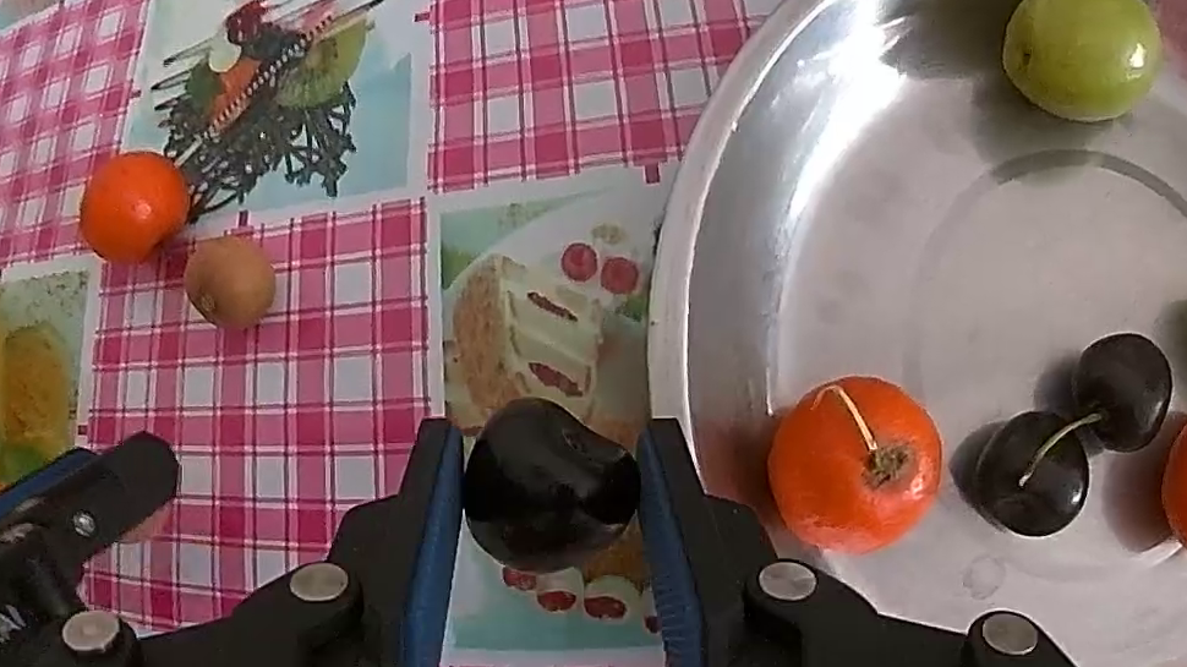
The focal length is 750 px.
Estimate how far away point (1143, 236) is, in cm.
15.6
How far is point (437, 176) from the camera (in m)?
0.207
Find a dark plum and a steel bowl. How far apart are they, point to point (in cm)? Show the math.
Dark plum: pixel (551, 486), depth ≈ 11.1 cm
Steel bowl: pixel (739, 191), depth ≈ 16.2 cm
Offset across the image ≈ 6.5 cm
Depth offset = 16.2 − 11.1 = 5.1 cm
Distance = √(offset across the image² + depth offset²) = √(6.5² + 5.1²) = 8.3 cm
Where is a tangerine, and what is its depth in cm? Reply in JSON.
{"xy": [133, 204], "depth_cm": 19.5}
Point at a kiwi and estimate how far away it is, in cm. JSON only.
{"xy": [229, 280], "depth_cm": 18.6}
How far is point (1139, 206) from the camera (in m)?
0.159
